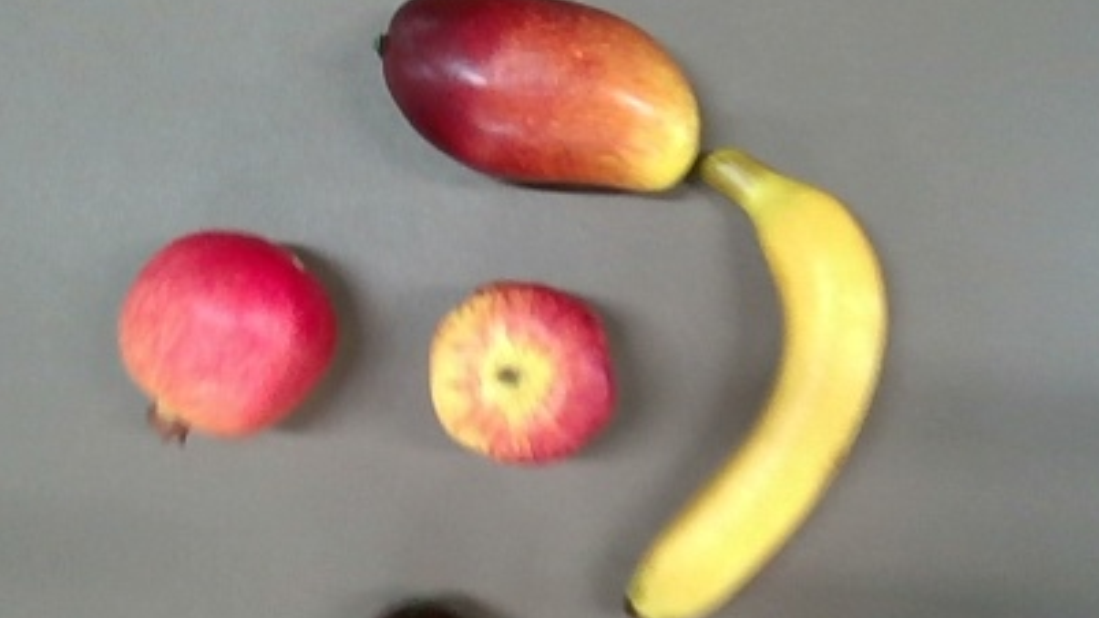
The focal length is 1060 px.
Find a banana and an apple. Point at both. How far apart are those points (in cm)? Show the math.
Banana: pixel (802, 395), depth ≈ 40.2 cm
Apple: pixel (523, 370), depth ≈ 38.1 cm
Offset across the image ≈ 10.5 cm
Depth offset = 40.2 - 38.1 = 2.1 cm
Total distance = √(offset across the image² + depth offset²) = √(10.5² + 2.1²) = 10.7 cm
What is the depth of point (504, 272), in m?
0.44
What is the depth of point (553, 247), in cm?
43.6
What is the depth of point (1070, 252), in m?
0.42
